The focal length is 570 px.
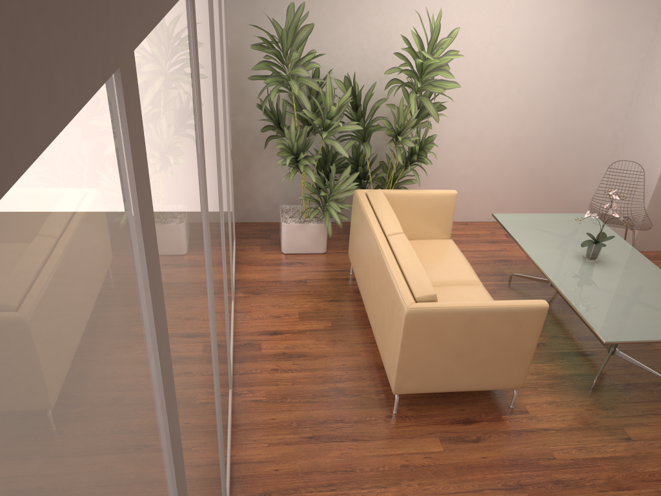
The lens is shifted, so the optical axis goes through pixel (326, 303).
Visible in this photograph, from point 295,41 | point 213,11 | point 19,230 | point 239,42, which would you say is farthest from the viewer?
point 239,42

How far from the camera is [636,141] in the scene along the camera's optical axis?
18.5ft

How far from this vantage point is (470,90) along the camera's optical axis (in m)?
5.40

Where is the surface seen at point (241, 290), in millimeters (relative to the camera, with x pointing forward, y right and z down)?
(4743, -710, -103)

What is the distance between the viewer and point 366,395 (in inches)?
147

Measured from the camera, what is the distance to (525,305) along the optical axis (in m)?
3.28

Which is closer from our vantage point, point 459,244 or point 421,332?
point 421,332

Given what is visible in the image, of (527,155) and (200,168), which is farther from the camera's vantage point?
(527,155)

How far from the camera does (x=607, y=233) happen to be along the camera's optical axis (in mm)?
4741

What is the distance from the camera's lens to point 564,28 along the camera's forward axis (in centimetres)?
519

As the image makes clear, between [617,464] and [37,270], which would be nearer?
[37,270]

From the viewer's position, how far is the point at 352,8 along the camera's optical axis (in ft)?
16.0

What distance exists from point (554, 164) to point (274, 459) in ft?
14.6

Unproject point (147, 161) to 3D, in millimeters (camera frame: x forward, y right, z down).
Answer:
(774, -243, -192)

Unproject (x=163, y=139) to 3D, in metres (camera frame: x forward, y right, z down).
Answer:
(0.98, -0.28, -0.28)

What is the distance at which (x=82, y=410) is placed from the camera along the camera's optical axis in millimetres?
479

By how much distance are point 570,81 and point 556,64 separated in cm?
24

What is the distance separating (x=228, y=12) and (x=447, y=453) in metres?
3.94

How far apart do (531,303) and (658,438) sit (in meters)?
1.24

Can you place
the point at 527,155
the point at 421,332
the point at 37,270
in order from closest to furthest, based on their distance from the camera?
the point at 37,270 < the point at 421,332 < the point at 527,155

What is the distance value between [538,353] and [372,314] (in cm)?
129

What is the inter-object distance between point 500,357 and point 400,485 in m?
0.99

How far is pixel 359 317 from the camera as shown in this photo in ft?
14.8
